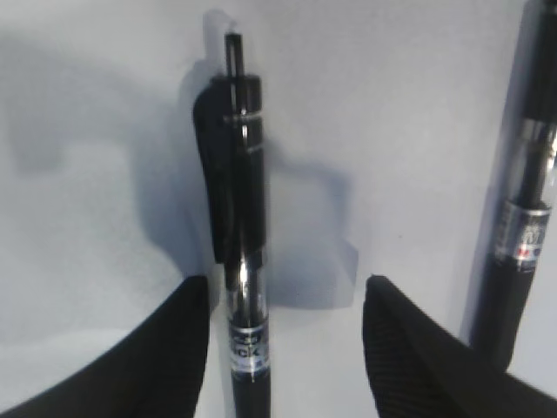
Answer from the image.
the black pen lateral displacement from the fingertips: left 12 mm
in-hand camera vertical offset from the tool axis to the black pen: up 20 mm
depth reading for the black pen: 109 mm
